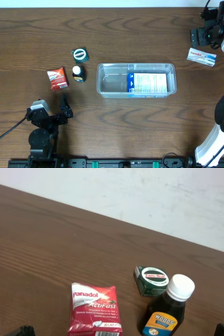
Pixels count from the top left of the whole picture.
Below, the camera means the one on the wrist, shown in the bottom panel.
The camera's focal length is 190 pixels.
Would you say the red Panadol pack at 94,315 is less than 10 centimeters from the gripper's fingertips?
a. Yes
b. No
b.
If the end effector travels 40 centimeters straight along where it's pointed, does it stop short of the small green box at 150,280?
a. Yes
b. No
b.
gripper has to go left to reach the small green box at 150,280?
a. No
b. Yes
a.
